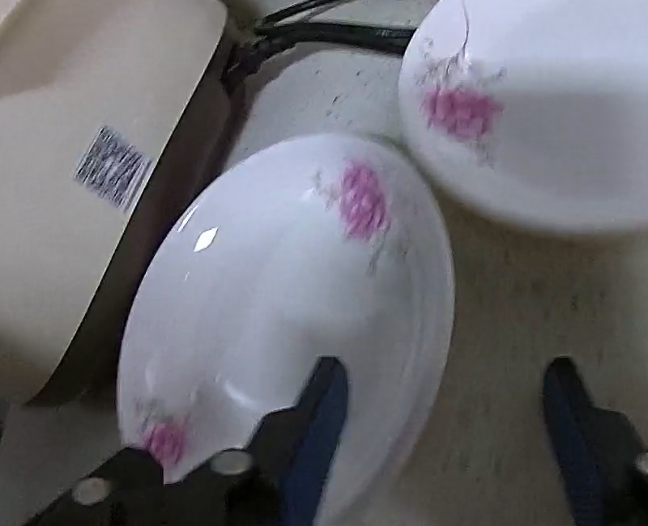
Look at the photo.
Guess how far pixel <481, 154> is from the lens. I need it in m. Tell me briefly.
In this image, the depth of pixel <481, 154> is roughly 0.152 m.
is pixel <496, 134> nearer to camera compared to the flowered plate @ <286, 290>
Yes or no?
yes
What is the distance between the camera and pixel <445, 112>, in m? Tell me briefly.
The z-distance from the camera to pixel <445, 112> is 0.163 m.
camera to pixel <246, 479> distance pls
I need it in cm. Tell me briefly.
From the lens, pixel <246, 479> is about 7.9 cm away.
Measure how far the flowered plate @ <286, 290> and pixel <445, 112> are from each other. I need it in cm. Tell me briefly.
The actual distance between the flowered plate @ <286, 290> and pixel <445, 112> is close to 8.6 cm.
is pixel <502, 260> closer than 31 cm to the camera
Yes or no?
yes
